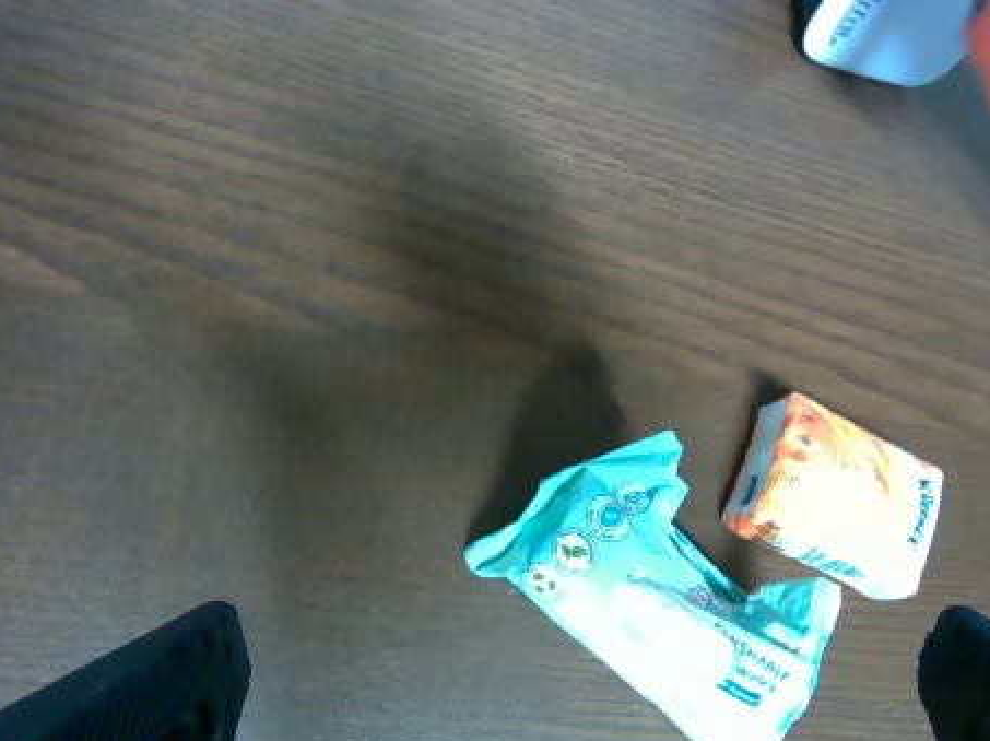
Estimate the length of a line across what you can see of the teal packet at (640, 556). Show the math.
Physical span ≈ 10.6 cm
Opposite edges: (544, 478), (810, 695)
Apparent span = √((810 - 544)² + (695 - 478)²) = 343 px
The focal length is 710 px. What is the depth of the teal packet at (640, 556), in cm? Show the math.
Depth = focal length · physical span / apparent span = 710 · 10.6 / 343 = 21.9 cm
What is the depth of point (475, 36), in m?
0.298
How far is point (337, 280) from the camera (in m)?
0.251
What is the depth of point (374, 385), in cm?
24.5
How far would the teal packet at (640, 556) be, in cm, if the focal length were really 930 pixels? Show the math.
Depth = focal length · physical span / apparent span = 930 · 10.6 / 343 = 28.7 cm
